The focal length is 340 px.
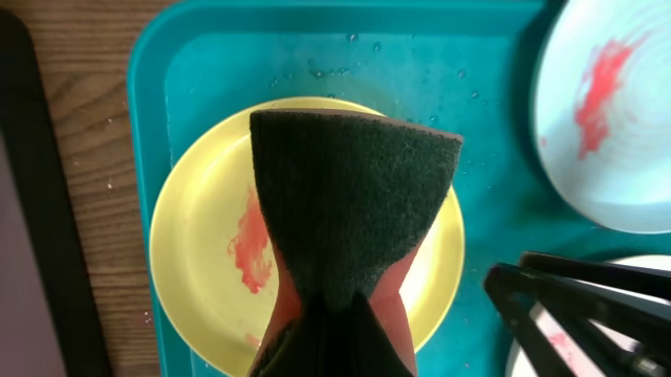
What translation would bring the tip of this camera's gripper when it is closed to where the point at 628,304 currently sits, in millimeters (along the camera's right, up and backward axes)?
(105, -7, -25)

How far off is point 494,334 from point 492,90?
0.172m

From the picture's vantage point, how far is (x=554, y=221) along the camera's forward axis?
23.4 centimetres

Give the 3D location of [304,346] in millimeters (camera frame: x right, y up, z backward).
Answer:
(-6, -30, -64)

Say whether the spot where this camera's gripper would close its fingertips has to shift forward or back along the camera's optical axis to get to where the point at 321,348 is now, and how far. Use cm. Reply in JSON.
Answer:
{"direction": "back", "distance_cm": 3.1}

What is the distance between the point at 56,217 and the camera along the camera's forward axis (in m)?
0.194

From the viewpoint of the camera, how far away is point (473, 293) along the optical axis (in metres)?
0.239

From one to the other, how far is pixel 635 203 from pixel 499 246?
0.096m

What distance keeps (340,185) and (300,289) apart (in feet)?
0.098

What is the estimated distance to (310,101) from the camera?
0.649ft

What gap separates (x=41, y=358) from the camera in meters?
0.187

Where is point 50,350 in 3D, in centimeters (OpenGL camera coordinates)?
(-15.5, -8.7, -18.3)

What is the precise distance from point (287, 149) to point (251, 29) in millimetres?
146

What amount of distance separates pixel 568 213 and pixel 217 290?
0.800 feet

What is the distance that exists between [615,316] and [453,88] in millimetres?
146

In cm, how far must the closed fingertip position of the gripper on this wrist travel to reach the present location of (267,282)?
13.9

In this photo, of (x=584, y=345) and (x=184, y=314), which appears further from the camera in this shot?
(x=184, y=314)

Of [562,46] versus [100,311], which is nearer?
[562,46]

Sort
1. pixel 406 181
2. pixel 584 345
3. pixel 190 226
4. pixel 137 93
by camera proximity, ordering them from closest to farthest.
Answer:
pixel 406 181 < pixel 584 345 < pixel 137 93 < pixel 190 226

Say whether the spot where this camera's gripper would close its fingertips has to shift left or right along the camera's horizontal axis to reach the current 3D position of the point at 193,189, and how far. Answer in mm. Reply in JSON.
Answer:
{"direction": "left", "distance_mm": 84}

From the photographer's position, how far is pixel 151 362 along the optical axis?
234mm

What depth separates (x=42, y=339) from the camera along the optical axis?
0.599 ft

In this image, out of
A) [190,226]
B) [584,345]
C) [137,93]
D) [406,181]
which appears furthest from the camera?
[190,226]

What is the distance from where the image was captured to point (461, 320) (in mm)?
242

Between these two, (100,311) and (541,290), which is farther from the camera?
(100,311)

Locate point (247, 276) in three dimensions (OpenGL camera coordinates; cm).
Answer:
(-5.8, -5.7, -22.2)

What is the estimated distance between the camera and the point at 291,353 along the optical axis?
0.202ft
